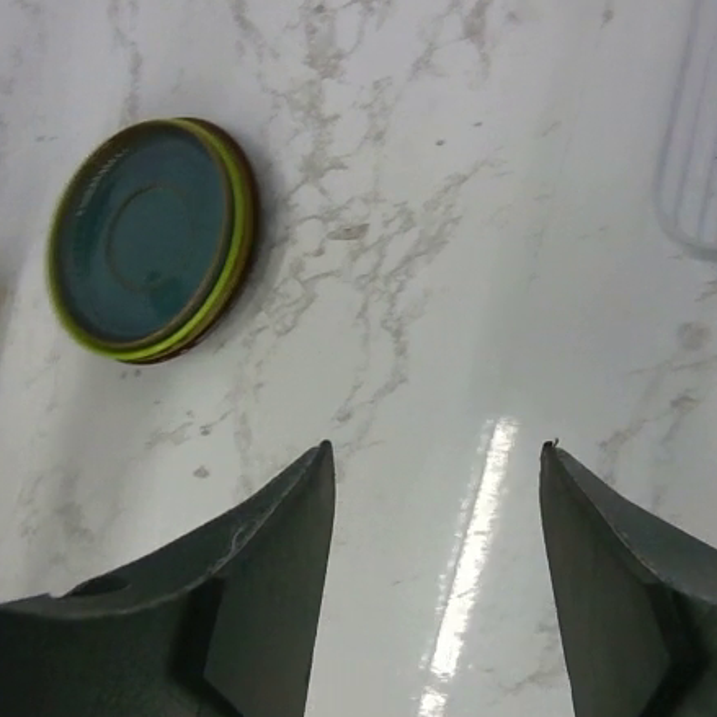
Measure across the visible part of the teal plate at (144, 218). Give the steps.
Real span: about 14.3 cm
Edges: (87, 344), (192, 134)
Apparent span = sqrt((192 - 87)^2 + (344 - 134)^2) = 235 px
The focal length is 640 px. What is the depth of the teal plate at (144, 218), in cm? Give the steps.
Depth = focal length * real span / apparent span = 640 * 14.3 / 235 = 38.9 cm
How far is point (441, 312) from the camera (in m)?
0.336
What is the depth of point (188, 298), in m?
0.368
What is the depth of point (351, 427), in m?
0.347
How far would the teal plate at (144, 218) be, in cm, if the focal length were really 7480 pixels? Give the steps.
Depth = focal length * real span / apparent span = 7480 * 14.3 / 235 = 455.2 cm
